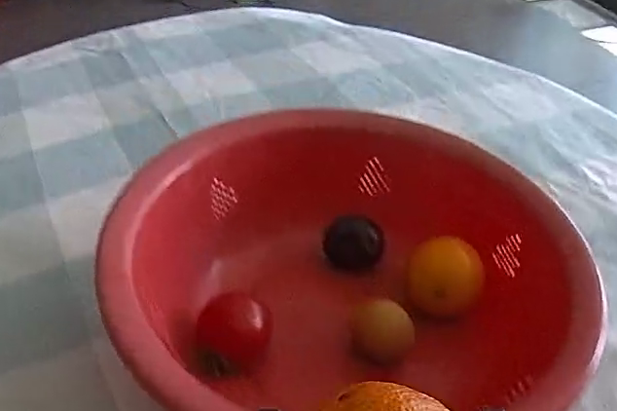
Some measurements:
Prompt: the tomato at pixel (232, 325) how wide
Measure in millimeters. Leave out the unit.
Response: 31

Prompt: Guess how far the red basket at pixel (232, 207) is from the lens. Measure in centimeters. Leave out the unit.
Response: 27.9

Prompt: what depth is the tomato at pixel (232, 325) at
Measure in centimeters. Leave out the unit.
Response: 23.0

